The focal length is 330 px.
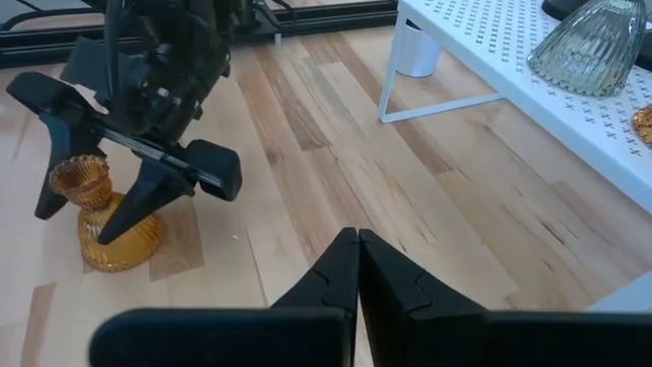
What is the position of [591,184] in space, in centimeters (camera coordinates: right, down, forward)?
(31.6, -0.3, 39.3)

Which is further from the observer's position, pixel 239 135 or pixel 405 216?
pixel 239 135

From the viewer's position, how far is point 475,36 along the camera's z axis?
11.22 inches

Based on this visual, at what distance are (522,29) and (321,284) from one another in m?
0.338

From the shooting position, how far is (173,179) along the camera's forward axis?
0.851 feet

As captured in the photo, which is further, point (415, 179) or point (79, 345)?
point (415, 179)

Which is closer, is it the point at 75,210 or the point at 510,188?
the point at 75,210

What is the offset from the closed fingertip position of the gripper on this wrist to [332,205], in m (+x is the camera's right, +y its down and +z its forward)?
(-0.005, 0.001, 0.237)

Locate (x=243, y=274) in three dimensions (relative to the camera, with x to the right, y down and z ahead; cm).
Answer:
(-7.3, 7.7, 28.9)

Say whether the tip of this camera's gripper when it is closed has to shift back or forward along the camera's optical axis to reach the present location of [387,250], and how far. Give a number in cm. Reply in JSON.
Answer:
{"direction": "back", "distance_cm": 2.2}

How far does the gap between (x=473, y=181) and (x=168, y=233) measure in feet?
1.081

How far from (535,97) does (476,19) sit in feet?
0.412

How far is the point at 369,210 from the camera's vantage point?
34.4 cm

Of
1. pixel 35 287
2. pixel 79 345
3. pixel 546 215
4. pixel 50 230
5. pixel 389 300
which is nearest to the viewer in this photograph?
pixel 389 300

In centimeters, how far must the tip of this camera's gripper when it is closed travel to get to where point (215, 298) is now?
20.8

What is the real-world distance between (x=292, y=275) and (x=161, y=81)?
189 mm

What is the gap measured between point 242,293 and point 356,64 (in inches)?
15.94

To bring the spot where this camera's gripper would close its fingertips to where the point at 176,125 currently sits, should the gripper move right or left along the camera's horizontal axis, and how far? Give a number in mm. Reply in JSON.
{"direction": "left", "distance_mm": 126}

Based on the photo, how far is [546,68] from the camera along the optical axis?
24.1cm

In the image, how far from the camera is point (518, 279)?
0.993 ft

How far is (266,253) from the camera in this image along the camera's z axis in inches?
11.97

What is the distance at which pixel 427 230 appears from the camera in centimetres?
33.2

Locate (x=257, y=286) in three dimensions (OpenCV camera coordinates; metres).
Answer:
(-0.060, 0.085, 0.282)

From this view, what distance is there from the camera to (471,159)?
0.407 meters

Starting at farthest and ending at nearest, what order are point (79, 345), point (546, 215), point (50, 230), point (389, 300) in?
point (546, 215), point (50, 230), point (79, 345), point (389, 300)

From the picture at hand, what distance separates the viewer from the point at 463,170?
1.287 feet

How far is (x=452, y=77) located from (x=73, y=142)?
1.655 feet
